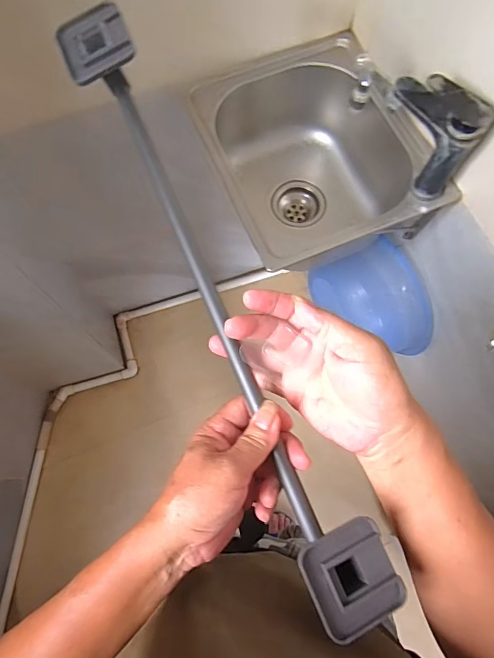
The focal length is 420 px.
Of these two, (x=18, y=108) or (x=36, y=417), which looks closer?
(x=18, y=108)

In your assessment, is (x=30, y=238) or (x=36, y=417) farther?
(x=36, y=417)

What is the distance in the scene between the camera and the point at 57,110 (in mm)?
824

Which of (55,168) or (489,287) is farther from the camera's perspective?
(55,168)

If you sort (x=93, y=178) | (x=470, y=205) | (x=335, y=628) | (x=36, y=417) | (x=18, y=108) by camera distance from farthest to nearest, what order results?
(x=36, y=417), (x=93, y=178), (x=18, y=108), (x=470, y=205), (x=335, y=628)

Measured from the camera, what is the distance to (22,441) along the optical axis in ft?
3.995

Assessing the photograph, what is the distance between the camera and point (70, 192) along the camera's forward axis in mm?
969

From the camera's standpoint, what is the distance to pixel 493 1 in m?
0.579

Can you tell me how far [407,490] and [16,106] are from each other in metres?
0.874

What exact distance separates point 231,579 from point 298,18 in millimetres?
877

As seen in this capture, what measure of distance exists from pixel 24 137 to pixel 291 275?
948 millimetres

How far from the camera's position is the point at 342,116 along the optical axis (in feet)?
2.729

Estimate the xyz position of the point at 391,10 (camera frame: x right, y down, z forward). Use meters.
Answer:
(0.226, -0.499, 0.688)

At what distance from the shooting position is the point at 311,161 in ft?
3.009

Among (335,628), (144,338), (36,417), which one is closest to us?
(335,628)

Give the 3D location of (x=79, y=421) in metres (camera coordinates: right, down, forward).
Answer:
(-0.572, 0.318, 1.391)

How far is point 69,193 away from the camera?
0.967 metres

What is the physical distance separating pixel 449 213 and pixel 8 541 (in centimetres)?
142.2

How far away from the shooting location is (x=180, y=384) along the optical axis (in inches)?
60.69

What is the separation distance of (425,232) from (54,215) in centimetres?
79.2

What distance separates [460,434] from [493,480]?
114mm

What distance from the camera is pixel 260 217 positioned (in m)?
0.854

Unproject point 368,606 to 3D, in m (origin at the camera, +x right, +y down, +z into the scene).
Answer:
(0.079, 0.181, 0.265)
